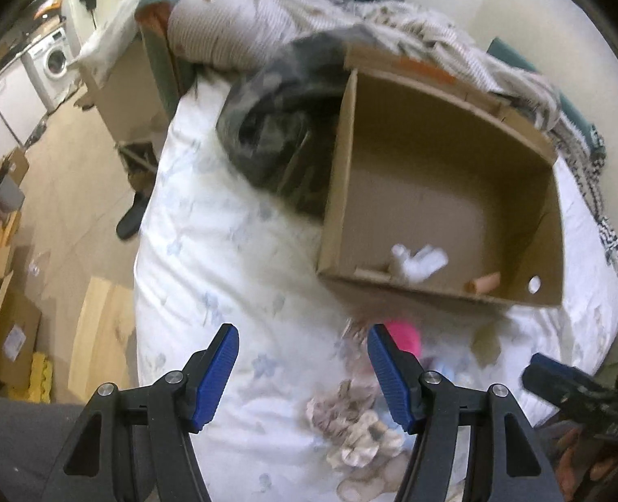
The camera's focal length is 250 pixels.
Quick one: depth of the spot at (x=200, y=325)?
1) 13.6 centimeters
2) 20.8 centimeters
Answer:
2
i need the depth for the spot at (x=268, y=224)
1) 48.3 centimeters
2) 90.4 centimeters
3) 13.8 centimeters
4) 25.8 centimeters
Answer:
4
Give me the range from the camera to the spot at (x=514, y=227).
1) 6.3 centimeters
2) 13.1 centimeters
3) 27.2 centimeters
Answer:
3
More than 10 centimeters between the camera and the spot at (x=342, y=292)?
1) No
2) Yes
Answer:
2
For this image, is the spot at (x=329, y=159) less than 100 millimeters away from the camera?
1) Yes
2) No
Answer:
2
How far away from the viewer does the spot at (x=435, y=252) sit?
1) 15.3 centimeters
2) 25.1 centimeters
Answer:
2
